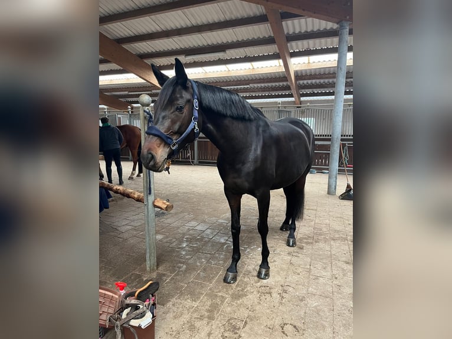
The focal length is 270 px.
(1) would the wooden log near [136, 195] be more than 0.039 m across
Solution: Yes.
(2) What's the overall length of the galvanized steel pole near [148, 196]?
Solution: 1.83 m.
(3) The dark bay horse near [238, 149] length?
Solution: 1.99 m.
